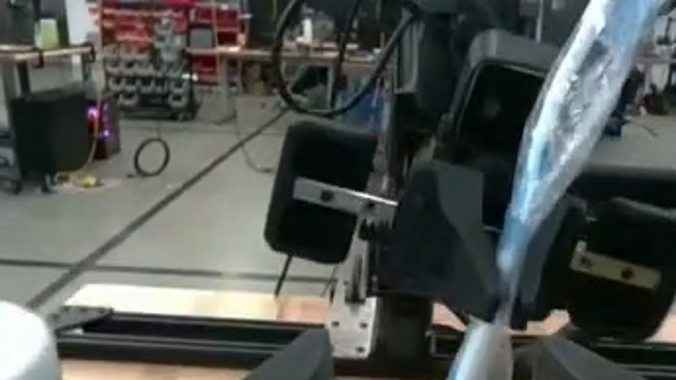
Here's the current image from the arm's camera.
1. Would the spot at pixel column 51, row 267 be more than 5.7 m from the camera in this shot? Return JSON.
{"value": false}
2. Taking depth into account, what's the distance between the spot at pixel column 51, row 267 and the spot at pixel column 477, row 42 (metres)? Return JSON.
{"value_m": 3.04}
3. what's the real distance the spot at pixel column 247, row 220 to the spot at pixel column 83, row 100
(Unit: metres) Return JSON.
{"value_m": 1.58}
